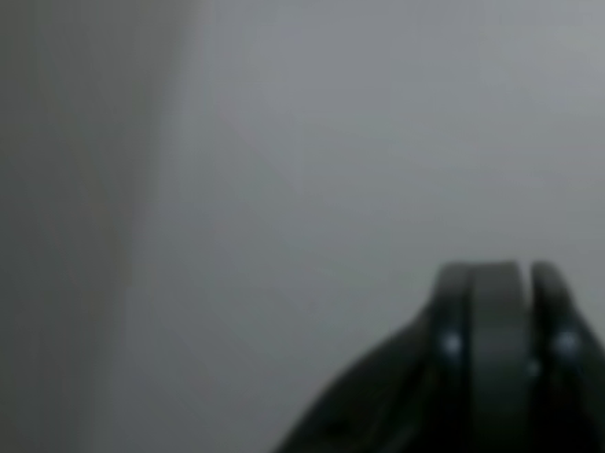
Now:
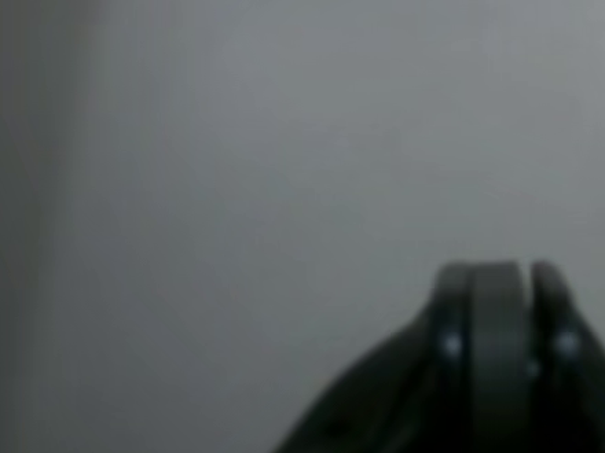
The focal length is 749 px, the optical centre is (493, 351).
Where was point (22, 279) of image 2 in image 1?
[91, 330]
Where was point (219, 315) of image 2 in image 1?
[276, 368]
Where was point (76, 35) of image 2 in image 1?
[149, 112]
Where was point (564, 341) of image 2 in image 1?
on the gripper
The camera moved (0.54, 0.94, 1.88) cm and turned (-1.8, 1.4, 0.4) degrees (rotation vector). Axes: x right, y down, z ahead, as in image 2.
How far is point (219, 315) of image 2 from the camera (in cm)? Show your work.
In image 1: (276, 368)
Lens distortion: small
Without the rotation = (276, 368) rotated by (1.8, -1.4, -0.4) degrees = (256, 346)
Disparity in x = 256 - 219 = 37 px
Pixels from centre = 256 - 493 = -237 px
Depth = (focal length × move right - pixels from centre × move ahead) / disparity = (749 × 0.54 - (-237) × 1.88) / 37 = (404.46 - (-445.56)) / 37 = 850.02 / 37 = 23.0 cm
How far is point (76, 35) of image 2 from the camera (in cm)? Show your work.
In image 1: (149, 112)
Lens distortion: small
Without the rotation = (149, 112) rotated by (1.8, -1.4, -0.4) degrees = (121, 85)
Disparity in y = 85 - 35 = 50 px
Pixels from centre = 85 - 351 = -266 px
Depth = (focal length × move down - pixels from centre × move ahead) / disparity = (749 × 0.94 - (-266) × 1.88) / 50 = (704.06 - (-500.08)) / 50 = 1204.14 / 50 = 24.1 cm
